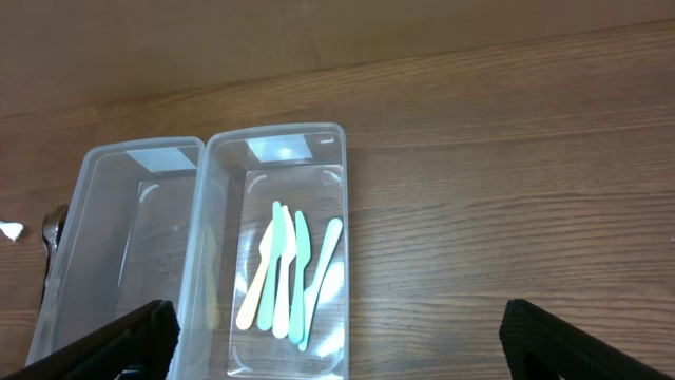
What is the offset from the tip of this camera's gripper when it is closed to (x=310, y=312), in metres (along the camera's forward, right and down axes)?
(0.347, -0.031, 0.125)

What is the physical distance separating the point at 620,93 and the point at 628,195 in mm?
155

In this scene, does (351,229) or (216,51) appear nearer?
(351,229)

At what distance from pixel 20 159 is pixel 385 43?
70.4 cm

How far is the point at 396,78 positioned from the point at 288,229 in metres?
0.297

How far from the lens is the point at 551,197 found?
17.50 inches

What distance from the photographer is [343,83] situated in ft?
1.872

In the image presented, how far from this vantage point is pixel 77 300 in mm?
459

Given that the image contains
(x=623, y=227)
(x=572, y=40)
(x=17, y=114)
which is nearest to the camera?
(x=623, y=227)

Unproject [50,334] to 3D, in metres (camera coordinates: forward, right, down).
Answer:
(0.406, -0.340, 0.174)

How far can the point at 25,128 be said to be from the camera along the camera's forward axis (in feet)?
2.199

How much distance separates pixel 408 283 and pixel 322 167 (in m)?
0.208

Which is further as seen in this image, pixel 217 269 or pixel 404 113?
pixel 404 113

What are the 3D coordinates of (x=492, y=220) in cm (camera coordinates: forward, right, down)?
(44.8, 20.7, 4.1)

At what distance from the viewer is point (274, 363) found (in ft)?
1.417

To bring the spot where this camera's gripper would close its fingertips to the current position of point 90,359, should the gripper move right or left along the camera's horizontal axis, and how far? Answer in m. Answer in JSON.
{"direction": "left", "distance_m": 0.046}

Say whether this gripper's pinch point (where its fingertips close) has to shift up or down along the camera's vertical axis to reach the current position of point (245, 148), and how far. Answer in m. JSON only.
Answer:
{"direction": "up", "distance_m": 0.091}

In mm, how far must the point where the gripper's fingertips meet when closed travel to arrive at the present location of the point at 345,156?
329

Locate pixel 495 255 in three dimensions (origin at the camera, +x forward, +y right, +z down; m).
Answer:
(0.431, 0.203, 0.085)

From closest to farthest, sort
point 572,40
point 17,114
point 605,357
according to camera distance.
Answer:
point 605,357 < point 572,40 < point 17,114

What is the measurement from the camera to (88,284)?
0.478 metres

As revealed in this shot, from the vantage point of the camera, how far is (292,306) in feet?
1.470

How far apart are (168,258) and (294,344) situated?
23.4cm

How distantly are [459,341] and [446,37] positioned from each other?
43.4cm

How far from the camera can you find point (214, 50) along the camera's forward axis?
1.770ft

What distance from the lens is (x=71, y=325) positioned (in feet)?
1.475

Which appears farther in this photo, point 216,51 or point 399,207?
point 216,51
